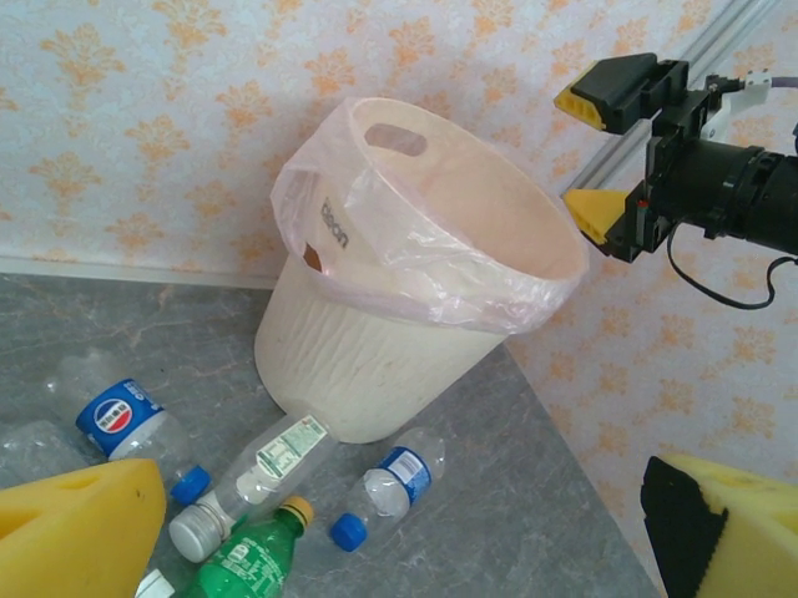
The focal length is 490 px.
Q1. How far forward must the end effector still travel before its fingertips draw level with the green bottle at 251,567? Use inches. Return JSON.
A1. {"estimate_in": 6.7}

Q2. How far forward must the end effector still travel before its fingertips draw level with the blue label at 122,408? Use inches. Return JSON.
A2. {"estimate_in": 9.7}

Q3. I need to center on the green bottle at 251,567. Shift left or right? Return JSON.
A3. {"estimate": "left"}

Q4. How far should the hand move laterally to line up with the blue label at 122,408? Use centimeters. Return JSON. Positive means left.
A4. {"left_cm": 22.6}

